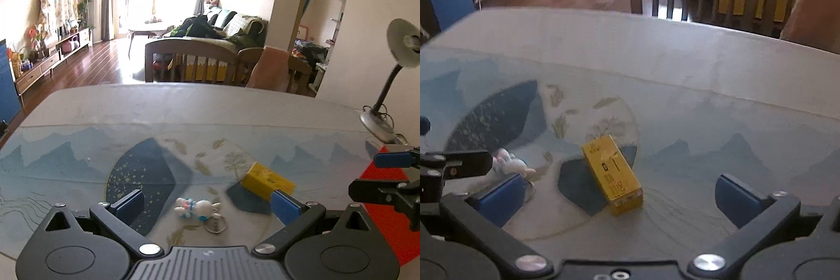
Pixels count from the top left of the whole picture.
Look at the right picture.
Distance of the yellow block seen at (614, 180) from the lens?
25.2 cm

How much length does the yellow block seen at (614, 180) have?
7.6 cm

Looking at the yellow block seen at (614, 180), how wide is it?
3.2 cm

